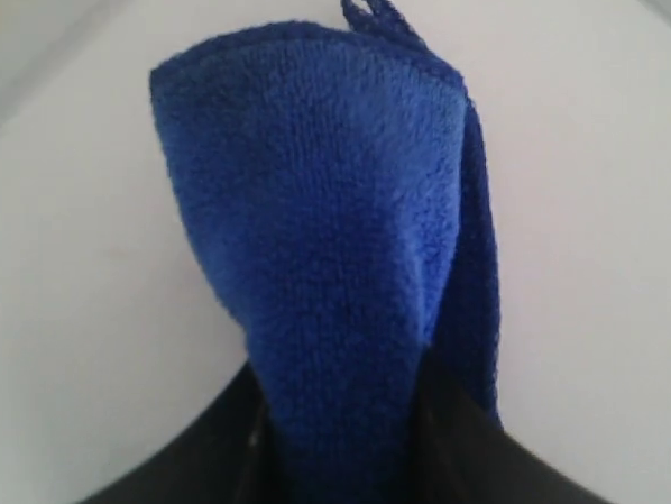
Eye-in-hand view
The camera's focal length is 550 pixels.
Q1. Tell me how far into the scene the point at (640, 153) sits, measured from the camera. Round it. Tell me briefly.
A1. 15cm or so.

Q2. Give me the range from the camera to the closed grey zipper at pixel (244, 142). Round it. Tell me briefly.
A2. I don't see the closed grey zipper anywhere in the frame.

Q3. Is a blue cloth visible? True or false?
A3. true

